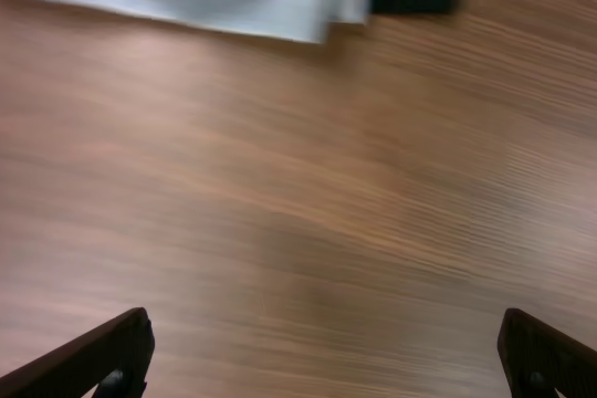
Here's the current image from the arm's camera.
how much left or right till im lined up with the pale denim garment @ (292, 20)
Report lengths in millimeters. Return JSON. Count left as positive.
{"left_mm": 14}

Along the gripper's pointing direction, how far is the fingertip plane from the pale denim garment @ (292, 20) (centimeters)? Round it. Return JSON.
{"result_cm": 9}

